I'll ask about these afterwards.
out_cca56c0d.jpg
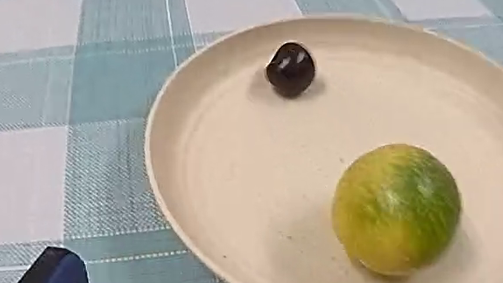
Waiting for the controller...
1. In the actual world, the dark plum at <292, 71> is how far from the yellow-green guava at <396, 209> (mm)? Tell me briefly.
Straight line: 112 millimeters.
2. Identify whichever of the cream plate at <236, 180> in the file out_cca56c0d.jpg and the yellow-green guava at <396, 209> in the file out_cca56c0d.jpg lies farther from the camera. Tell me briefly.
Looks like the cream plate.
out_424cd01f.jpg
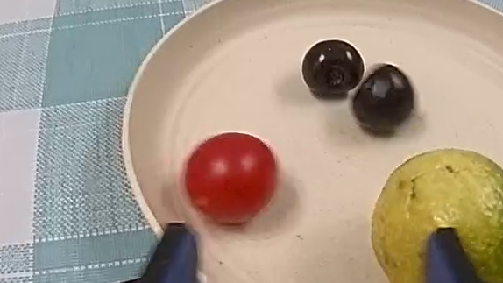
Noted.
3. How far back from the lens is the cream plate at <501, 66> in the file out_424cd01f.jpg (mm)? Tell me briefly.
Roughly 250 millimeters.
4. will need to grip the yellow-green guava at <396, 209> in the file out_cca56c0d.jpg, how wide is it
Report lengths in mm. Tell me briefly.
47 millimeters, roughly.
